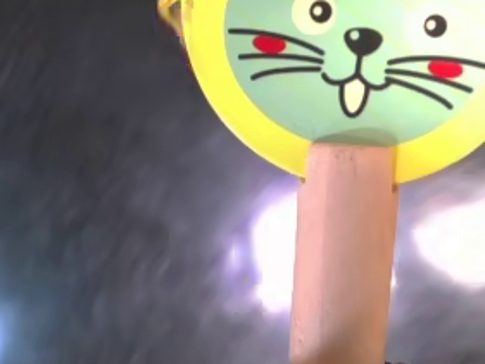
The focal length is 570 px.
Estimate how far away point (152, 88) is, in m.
0.25
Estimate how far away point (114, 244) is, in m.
0.27
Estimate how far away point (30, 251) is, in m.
0.27
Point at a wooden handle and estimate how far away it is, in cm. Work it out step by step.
Position in the image: (349, 190)
Endpoints: (292, 327), (385, 335)
Span in the image = √((385 - 292)² + (335 - 327)²) = 93 px
Physical span ≈ 1.3 cm
Depth = focal length × physical span / span in the image = 570 × 1.3 / 93 = 8.0 cm
